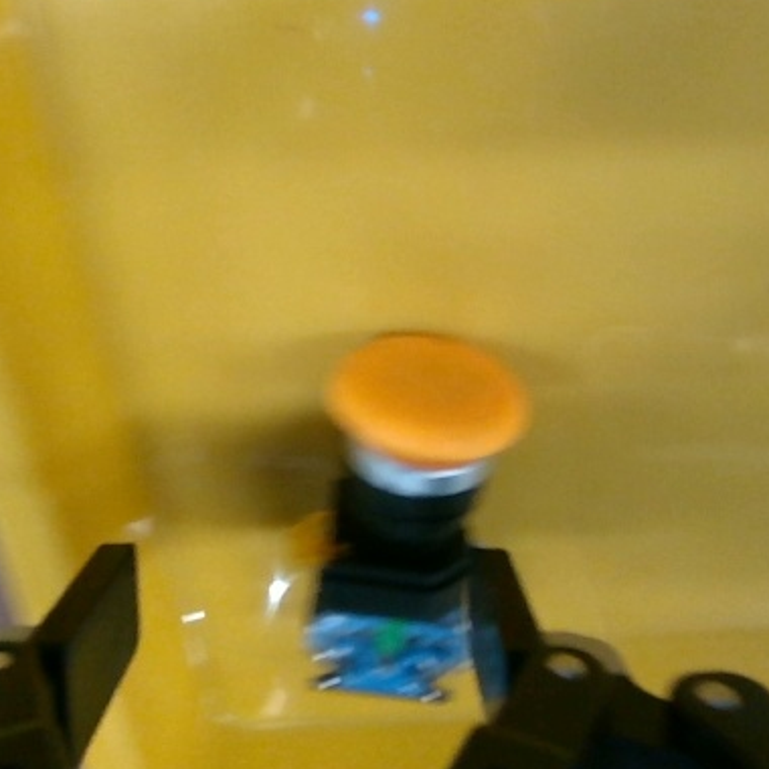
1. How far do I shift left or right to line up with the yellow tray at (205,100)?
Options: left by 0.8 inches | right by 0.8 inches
left by 0.8 inches
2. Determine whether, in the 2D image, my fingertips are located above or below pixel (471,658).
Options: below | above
above
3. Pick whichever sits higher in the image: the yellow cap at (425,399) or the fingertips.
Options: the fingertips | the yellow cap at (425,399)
the yellow cap at (425,399)
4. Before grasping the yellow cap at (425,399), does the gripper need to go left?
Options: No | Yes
No
